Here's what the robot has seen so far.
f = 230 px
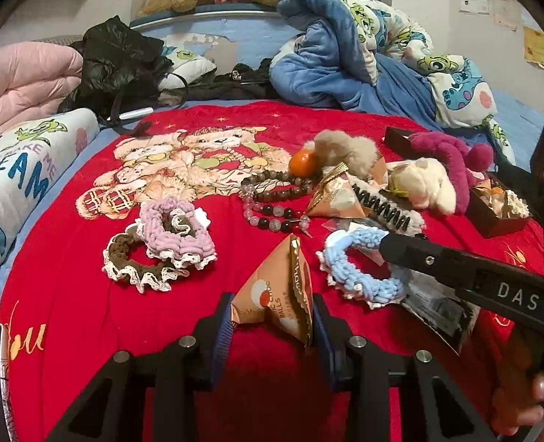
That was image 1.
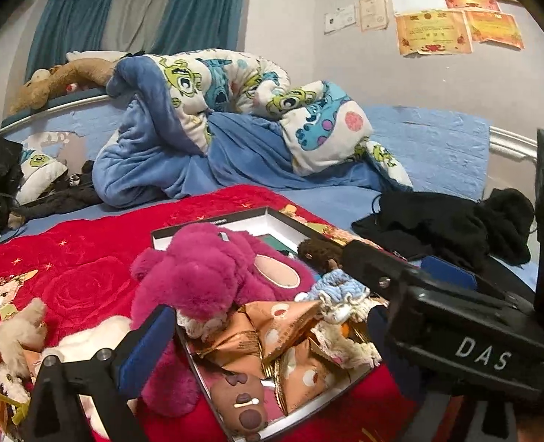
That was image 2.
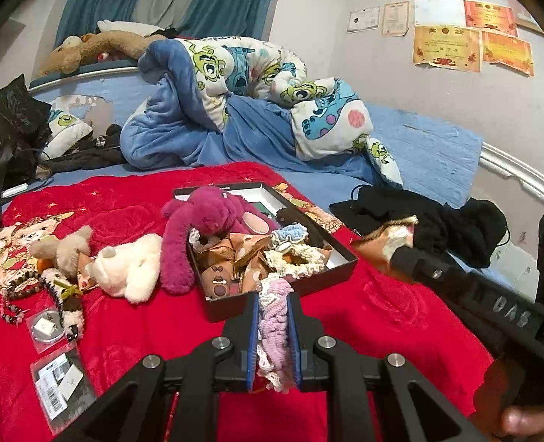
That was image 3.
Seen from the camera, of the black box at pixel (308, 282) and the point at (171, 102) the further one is the point at (171, 102).
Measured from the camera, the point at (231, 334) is eight centimetres away.
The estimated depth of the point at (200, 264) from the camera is twenty-six centimetres.
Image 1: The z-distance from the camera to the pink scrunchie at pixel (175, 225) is fifteen centimetres.
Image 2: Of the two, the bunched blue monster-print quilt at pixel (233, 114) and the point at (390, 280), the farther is the bunched blue monster-print quilt at pixel (233, 114).
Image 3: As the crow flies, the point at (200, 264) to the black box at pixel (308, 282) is thirteen centimetres.
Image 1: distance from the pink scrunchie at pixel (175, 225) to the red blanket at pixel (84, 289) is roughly nine centimetres
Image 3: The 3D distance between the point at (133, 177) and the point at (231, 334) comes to sixty-five centimetres.
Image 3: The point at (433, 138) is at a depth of seventy-four centimetres.
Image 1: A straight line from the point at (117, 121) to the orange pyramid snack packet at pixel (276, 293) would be seventy-two centimetres long.
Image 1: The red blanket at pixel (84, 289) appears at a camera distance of twelve centimetres.
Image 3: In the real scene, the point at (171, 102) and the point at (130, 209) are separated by forty-eight centimetres, point to point.
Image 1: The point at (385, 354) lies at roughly six centimetres from the camera.
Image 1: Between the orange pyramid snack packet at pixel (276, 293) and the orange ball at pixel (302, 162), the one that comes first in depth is the orange pyramid snack packet.
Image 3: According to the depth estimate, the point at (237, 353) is seven centimetres from the camera.
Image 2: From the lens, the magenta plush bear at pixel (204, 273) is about fourteen centimetres away.
